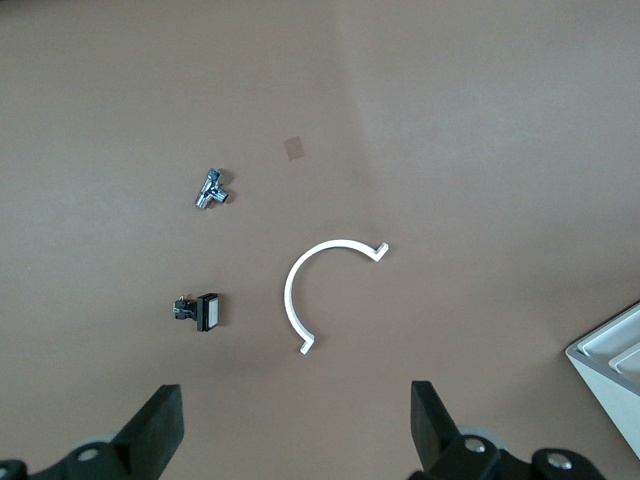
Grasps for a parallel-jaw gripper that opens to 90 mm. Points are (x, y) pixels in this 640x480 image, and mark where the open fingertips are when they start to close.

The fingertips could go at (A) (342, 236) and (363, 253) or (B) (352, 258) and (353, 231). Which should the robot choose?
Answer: B

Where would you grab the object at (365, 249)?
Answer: [[366, 266], [369, 235]]

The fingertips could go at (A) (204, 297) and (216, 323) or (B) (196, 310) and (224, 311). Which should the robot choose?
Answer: B

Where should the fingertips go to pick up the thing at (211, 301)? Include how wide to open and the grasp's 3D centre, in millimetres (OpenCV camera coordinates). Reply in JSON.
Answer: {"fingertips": [[193, 305], [226, 314]], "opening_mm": 50, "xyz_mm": [-166, 97, 570]}

